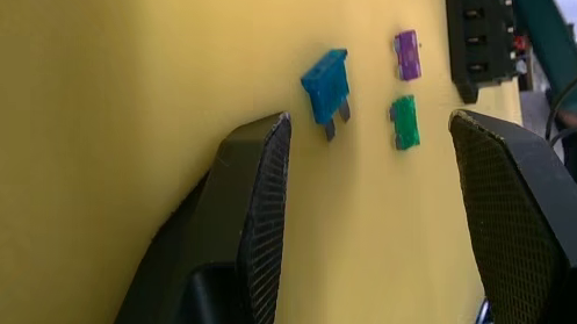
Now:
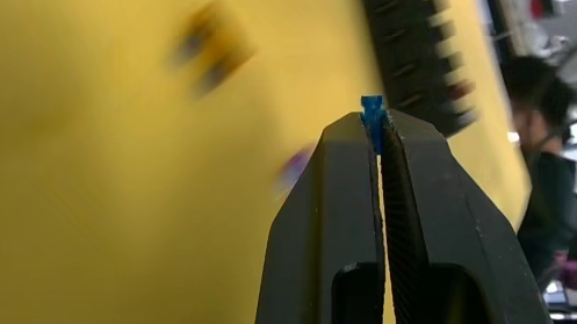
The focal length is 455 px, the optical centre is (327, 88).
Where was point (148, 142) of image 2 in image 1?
out of view
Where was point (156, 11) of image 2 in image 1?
out of view
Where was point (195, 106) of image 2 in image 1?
out of view
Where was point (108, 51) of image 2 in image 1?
out of view
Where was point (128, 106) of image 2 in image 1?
out of view
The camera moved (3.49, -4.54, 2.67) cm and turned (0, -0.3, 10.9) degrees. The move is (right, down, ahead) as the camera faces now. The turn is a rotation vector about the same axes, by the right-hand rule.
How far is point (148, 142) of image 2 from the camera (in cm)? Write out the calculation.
In image 1: out of view, so can't triangulate
Estimated depth ≈ 10.0 cm
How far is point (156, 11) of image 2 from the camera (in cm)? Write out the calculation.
In image 1: out of view, so can't triangulate
Estimated depth ≈ 11.2 cm
